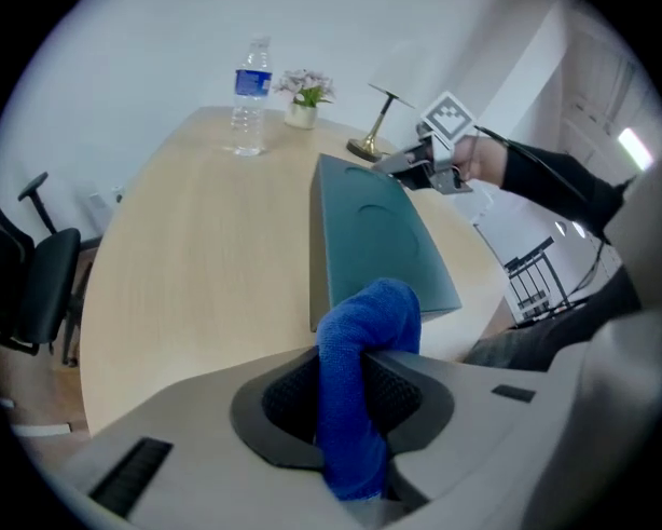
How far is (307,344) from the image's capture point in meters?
0.146

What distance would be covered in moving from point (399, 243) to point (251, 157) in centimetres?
33.1

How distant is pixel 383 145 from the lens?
2.258 feet

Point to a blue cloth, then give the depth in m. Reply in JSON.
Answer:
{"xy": [369, 324], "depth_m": 0.095}

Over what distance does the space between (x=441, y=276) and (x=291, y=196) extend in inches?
9.50

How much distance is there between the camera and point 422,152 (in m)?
0.207

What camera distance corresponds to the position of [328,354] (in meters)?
0.087

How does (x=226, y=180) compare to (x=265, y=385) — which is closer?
(x=265, y=385)

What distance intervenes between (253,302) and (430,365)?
151 millimetres

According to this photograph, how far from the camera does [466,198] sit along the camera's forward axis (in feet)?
3.897

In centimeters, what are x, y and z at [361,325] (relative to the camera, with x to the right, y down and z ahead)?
(1.9, 3.7, 9.5)

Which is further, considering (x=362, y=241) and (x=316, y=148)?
(x=316, y=148)

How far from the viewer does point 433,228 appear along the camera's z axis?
365 millimetres

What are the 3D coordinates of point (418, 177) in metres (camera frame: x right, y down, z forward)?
(0.162, -0.162, 0.257)

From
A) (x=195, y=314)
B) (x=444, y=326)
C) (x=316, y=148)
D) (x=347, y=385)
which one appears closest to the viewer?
(x=347, y=385)

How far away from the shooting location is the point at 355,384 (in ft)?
0.269

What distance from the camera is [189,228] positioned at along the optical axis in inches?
6.41

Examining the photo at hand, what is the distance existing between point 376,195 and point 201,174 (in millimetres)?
289
